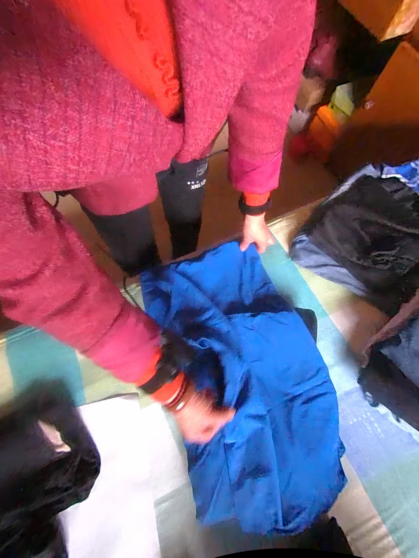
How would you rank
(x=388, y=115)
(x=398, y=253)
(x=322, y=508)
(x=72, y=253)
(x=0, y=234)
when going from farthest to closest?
1. (x=388, y=115)
2. (x=398, y=253)
3. (x=322, y=508)
4. (x=72, y=253)
5. (x=0, y=234)

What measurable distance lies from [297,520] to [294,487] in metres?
0.04

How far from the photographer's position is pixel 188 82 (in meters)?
0.15

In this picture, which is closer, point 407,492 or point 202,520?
point 202,520

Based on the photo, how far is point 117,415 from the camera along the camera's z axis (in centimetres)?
47.6

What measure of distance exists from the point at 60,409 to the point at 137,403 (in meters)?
0.16

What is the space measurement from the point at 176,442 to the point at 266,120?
1.966 ft

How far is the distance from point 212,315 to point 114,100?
0.41 m

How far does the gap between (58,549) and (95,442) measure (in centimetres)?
16.1

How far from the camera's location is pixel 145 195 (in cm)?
43.0

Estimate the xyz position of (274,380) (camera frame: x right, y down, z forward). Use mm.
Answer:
(131, 204, 449)

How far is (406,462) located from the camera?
44.9 cm

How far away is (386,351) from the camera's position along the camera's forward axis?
0.45 meters

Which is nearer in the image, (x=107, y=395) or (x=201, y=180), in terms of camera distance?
(x=107, y=395)

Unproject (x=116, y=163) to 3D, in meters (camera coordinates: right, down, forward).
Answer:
(-0.066, -0.082, 0.157)

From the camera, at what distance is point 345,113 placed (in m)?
1.08

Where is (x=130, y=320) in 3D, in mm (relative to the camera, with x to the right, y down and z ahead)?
(-105, 55, 296)

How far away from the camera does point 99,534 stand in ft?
1.37

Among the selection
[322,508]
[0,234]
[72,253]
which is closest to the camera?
[0,234]

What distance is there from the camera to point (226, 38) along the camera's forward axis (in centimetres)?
14.9

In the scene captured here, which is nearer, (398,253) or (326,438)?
(326,438)

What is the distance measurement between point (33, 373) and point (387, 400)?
29.27 inches

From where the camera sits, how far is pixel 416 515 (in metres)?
0.42
